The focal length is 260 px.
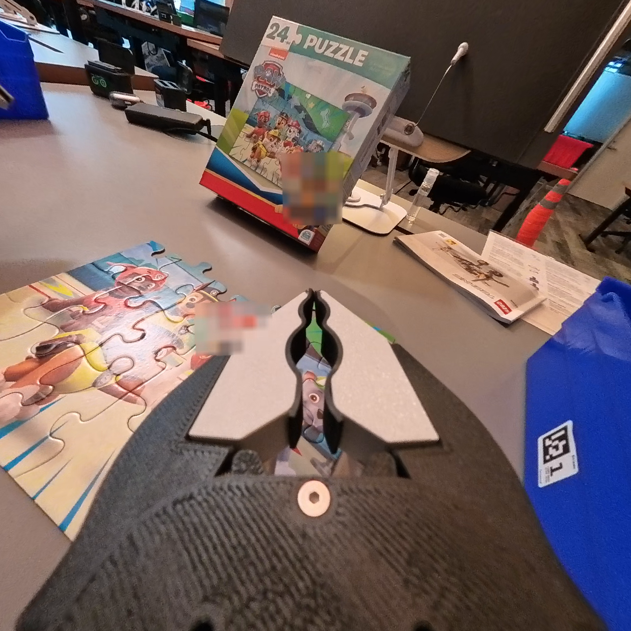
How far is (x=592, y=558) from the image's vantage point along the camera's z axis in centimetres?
11.7

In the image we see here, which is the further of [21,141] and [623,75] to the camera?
[623,75]

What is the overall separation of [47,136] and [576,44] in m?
0.66

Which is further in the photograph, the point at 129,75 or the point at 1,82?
the point at 129,75

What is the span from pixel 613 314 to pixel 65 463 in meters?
0.35

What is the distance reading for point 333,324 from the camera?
4.09 inches

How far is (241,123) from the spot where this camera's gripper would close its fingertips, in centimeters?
29.9

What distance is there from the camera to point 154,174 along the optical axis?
15.27 inches

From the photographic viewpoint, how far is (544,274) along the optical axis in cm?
46.2

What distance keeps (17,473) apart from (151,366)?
0.07 meters

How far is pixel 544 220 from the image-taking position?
6.989 ft

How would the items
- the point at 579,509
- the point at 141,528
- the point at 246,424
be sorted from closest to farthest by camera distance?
the point at 141,528
the point at 246,424
the point at 579,509

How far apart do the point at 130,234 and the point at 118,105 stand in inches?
19.54

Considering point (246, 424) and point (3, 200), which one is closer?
point (246, 424)

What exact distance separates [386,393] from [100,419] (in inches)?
6.69

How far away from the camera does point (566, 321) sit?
247 millimetres

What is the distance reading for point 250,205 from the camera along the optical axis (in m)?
0.33

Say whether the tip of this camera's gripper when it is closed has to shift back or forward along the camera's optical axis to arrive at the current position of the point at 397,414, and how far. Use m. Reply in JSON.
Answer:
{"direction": "back", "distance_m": 0.083}

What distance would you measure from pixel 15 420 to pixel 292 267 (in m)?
0.24

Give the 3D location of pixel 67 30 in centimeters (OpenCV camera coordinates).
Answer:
(-256.1, -294.0, 273.0)

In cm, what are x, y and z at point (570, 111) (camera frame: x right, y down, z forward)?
(25.6, -20.4, 26.5)

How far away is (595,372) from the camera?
0.18 metres

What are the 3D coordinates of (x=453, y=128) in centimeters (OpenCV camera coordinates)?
(15.8, -21.3, 30.3)

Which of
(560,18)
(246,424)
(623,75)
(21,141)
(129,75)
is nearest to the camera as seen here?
(246,424)

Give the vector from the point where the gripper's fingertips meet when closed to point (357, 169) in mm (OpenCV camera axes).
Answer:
(48, -153, 151)

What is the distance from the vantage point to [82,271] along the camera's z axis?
0.748 ft

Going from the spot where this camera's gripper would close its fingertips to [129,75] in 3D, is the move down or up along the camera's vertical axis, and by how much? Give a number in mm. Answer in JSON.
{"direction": "up", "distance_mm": 506}
